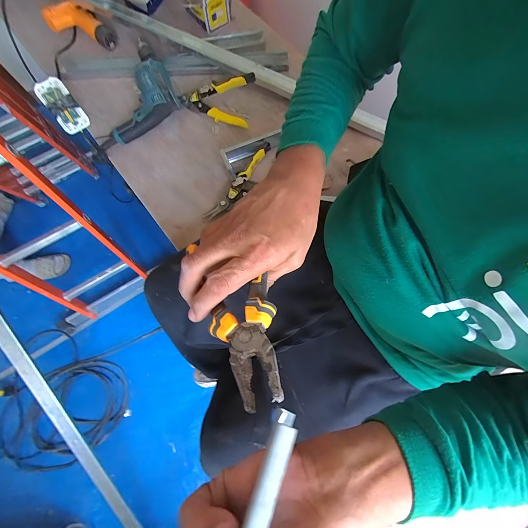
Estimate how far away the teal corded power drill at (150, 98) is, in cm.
67.1
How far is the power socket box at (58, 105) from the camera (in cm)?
67.3
